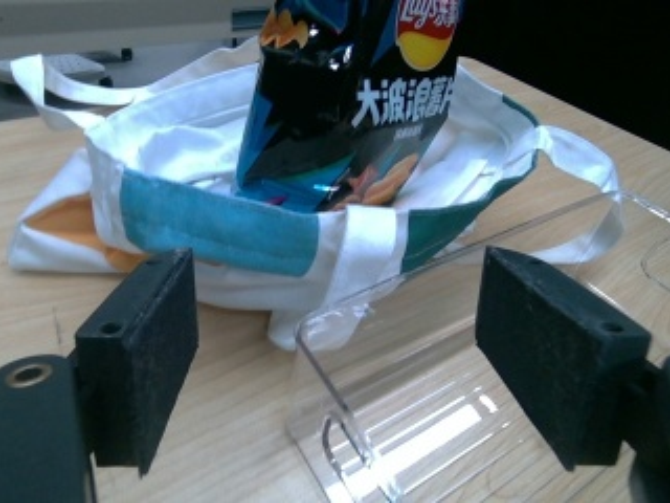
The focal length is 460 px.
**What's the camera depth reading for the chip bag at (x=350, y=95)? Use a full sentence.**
The estimated depth of the chip bag at (x=350, y=95) from the camera is 217 mm.

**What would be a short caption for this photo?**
Snack packet in an open cloth bag

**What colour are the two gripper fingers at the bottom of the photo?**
The gripper fingers are black.

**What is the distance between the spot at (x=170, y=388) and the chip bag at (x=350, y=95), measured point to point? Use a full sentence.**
The real-world distance between the spot at (x=170, y=388) and the chip bag at (x=350, y=95) is approximately 171 mm.

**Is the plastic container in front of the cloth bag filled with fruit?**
No, there is no fruit in it.

